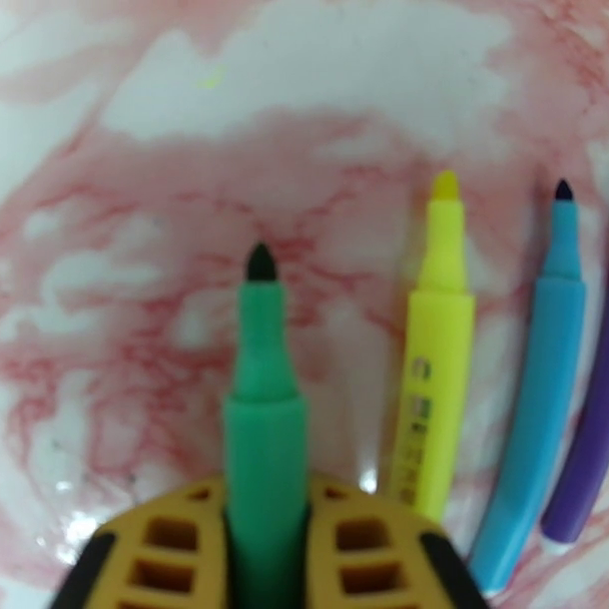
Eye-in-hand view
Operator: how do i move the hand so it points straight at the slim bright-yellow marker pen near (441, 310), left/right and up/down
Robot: right by 3.2 cm, then up by 4.4 cm
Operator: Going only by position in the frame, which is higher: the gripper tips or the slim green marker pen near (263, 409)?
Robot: the slim green marker pen near (263, 409)
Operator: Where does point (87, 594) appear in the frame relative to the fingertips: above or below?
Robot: below
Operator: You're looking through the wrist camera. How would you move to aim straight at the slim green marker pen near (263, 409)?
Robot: left by 0.4 cm, then up by 3.9 cm
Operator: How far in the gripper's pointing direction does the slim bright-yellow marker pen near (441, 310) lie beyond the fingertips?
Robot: about 1.2 cm
